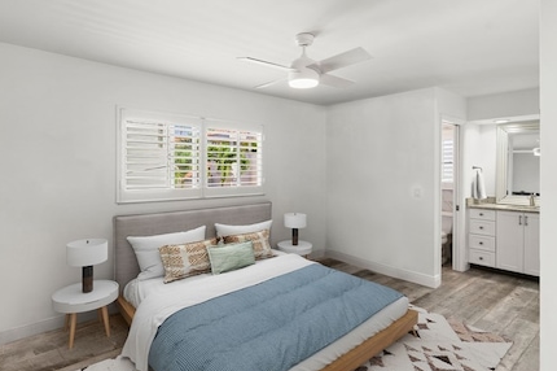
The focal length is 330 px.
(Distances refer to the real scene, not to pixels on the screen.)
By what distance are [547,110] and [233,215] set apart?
3260 mm

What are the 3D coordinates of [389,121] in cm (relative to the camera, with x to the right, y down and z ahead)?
(160, -95, 479)

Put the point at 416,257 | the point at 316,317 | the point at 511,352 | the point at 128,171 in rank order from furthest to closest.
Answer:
the point at 416,257 → the point at 128,171 → the point at 511,352 → the point at 316,317

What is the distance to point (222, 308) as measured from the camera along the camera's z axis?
2574mm

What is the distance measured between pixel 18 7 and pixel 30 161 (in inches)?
54.5

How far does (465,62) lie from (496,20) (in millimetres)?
1019

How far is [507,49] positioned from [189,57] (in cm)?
298

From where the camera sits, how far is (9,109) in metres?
2.78

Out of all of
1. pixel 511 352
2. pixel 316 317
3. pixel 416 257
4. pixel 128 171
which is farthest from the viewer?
pixel 416 257

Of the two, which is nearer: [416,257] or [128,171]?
[128,171]

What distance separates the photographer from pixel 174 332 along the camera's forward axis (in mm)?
2289

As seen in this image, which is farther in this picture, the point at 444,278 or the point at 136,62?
the point at 444,278

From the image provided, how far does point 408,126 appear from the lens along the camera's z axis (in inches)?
180

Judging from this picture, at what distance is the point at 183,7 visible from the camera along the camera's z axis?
2138mm

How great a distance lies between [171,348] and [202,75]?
9.36 ft

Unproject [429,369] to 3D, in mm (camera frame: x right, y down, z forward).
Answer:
(1168, 1419, 2701)

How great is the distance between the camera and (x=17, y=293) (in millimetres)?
2917

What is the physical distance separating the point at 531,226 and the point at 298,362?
13.9ft

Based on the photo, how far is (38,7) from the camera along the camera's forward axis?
2117 mm

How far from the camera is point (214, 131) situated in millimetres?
4232

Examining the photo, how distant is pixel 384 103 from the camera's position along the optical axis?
484 centimetres

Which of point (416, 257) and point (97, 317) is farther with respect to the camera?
point (416, 257)

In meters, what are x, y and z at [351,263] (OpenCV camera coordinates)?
(1.15, 1.23, 5.37)
